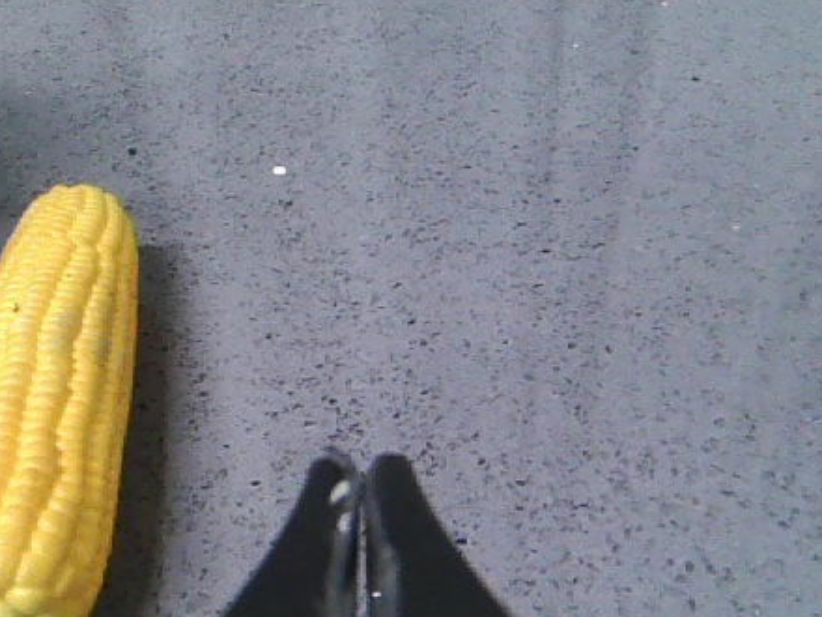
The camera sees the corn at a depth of 22.5 cm.
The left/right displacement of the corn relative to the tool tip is 8.1 cm left.
